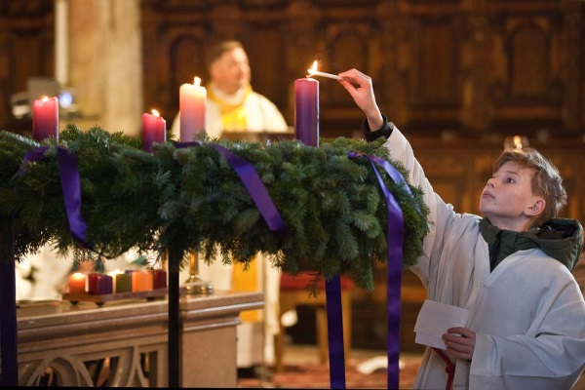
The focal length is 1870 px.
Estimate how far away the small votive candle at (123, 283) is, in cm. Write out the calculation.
Edge pixels: (123, 272), (123, 292)
True size ≈ 7.0 cm
Size in pixels = 292 − 272 = 20 px
Depth = focal length × true size ÷ size in pixels = 1870 × 7.0 ÷ 20 = 654.5 cm
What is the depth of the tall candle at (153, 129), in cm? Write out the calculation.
Edge pixels: (148, 113), (149, 151)
True size ≈ 8.8 cm
Size in pixels = √((149 − 148)² + (151 − 113)²) = 38 px
Depth = focal length × true size ÷ size in pixels = 1870 × 8.8 ÷ 38 = 433.1 cm
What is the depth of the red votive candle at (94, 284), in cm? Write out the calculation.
Edge pixels: (94, 272), (92, 294)
True size ≈ 7.6 cm
Size in pixels = √((94 − 92)² + (294 − 272)²) = 22 px
Depth = focal length × true size ÷ size in pixels = 1870 × 7.6 ÷ 22 = 646.0 cm
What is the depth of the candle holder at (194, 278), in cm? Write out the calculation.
Edge pixels: (191, 253), (209, 295)
True size ≈ 17.3 cm
Size in pixels = √((209 − 191)² + (295 − 253)²) = 46 px
Depth = focal length × true size ÷ size in pixels = 1870 × 17.3 ÷ 46 = 703.3 cm
